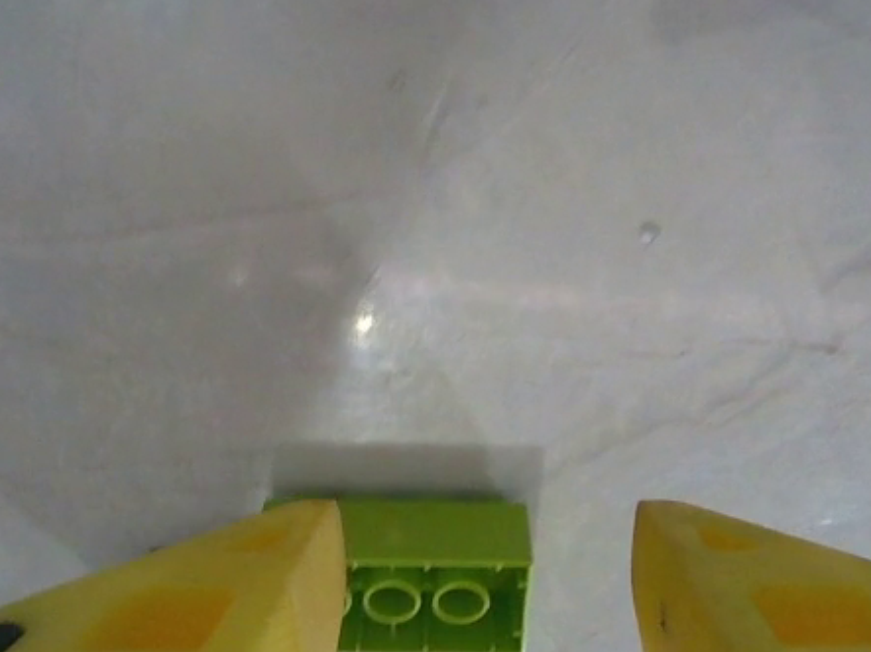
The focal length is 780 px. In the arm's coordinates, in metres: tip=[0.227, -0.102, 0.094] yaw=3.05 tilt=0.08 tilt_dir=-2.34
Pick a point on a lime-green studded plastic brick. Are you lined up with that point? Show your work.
Lime-green studded plastic brick: pixel (423, 582)
Spot straight below the gripper: (464, 272)
Offset right in the image ≈ -0.012 m
Offset up in the image ≈ -0.069 m
Image right, in the arm's axes = (cos(yaw), sin(yaw)) = (cos(3.05), sin(3.05)) = (-0.996, 0.091)
Image up, in the arm's axes = (-sin(yaw), cos(yaw)) = (-0.091, -0.996)
Move = offset right × image right + offset up × image up = -0.012 × (-0.996, 0.091) + (-0.069) × (-0.091, -0.996) = (0.018, 0.068) m
Goal = tip + move = (0.227, -0.102) + (0.018, 0.068) = (0.245, -0.034) m
Length of the move = √(0.018² + 0.068²) = 0.070 m
Lined up (within 0.02 m)? 0.070 ≥ 0.02, so no
